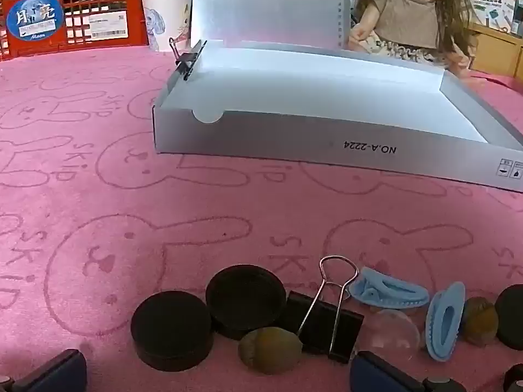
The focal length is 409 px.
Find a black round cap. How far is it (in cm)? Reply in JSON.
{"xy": [171, 330], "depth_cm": 16.0}
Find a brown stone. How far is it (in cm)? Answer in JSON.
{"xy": [270, 349], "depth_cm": 15.1}
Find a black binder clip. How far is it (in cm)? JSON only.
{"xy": [323, 323], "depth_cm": 16.2}
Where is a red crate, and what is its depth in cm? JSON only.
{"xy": [43, 17], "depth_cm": 52.5}
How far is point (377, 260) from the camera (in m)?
0.20
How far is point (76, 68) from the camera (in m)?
0.47
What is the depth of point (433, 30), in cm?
46.0
